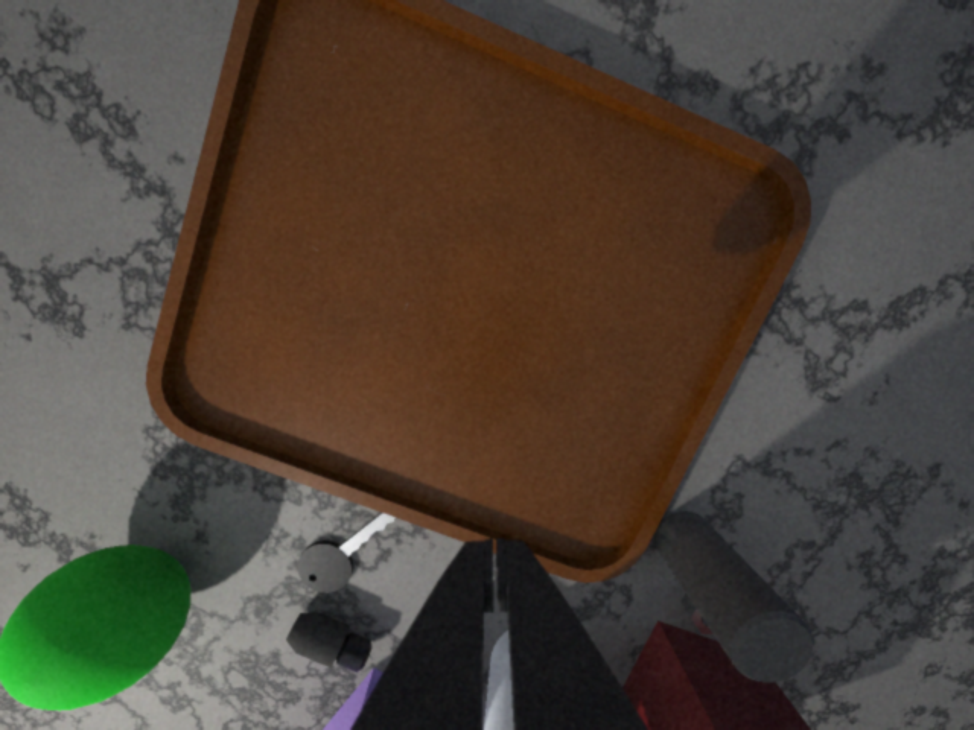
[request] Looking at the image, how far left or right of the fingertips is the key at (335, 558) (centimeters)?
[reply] left by 7 cm
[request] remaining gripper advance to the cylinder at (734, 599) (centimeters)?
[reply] 2 cm
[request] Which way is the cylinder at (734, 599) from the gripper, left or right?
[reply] right
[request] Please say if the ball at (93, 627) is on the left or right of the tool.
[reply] left
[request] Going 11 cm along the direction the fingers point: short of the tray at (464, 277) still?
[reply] nope
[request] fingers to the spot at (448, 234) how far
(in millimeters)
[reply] 119 mm
